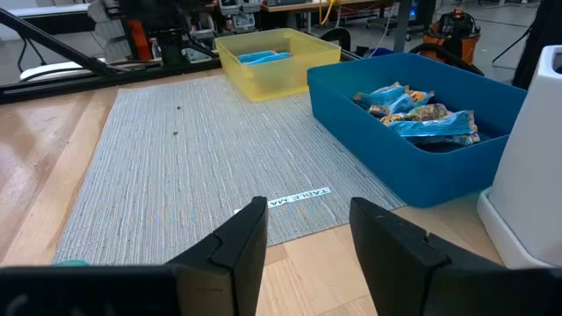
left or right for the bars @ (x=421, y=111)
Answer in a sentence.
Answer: To center on the bars @ (x=421, y=111), the arm must translate right.
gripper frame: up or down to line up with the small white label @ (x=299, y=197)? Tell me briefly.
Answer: It's down in the gripper's frame.
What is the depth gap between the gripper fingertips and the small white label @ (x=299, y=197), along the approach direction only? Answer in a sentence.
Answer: Measured along the approach axis, the fingertips are short of the small white label @ (x=299, y=197) by 16.0 centimetres.
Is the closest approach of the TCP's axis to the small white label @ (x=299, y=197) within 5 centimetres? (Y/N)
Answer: N
